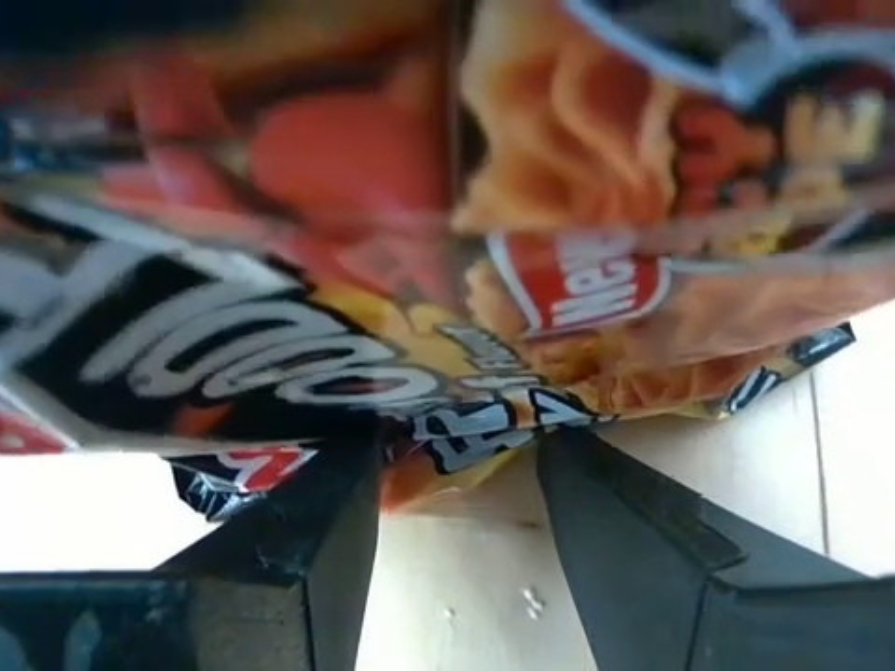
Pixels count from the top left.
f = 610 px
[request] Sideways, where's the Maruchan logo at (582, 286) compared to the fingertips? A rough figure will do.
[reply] My estimate is 7mm to the right.
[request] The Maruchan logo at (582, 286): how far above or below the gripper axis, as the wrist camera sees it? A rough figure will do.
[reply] 40mm up in the wrist view.
